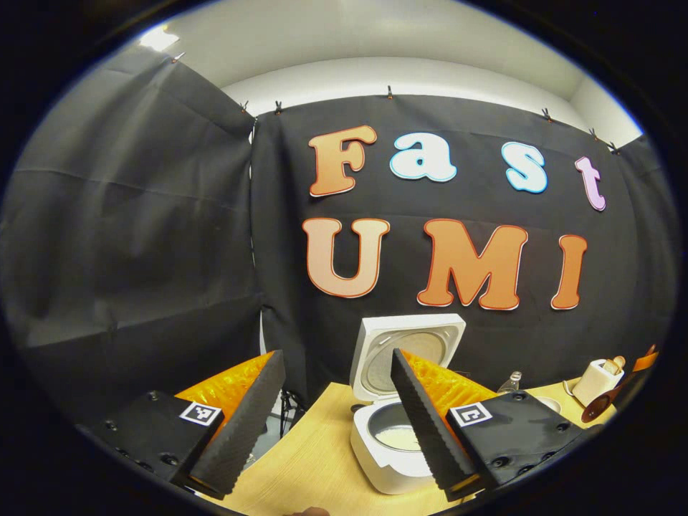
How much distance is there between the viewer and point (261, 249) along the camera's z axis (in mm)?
935

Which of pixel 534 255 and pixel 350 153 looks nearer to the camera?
pixel 534 255

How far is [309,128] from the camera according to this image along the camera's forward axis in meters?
0.875

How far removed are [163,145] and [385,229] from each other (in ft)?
2.647

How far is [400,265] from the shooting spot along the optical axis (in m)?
0.739

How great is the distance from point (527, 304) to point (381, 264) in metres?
0.539

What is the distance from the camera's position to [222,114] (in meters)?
0.704

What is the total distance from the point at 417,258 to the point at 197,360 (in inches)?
32.27

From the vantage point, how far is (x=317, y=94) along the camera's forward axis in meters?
0.878

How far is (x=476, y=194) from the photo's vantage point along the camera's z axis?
2.102 feet

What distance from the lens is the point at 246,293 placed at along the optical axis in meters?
0.862

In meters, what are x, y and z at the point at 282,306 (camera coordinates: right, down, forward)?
(-0.268, 0.241, 0.956)

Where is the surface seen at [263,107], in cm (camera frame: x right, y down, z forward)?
(-44.5, -96.9, 96.5)

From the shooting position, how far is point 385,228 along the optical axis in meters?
0.755

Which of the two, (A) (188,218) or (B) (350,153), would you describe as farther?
(B) (350,153)

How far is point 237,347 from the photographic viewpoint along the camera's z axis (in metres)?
0.770

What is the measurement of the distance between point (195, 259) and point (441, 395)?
756 millimetres

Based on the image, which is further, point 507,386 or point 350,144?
point 350,144

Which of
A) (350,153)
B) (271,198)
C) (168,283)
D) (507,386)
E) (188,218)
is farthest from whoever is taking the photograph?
(271,198)

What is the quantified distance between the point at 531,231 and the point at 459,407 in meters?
0.769

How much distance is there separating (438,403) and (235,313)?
0.849 meters

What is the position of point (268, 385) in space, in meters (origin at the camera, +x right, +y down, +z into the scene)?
(-0.043, 0.082, 0.107)

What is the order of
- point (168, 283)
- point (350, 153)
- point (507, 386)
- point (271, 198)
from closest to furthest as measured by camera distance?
point (507, 386), point (168, 283), point (350, 153), point (271, 198)
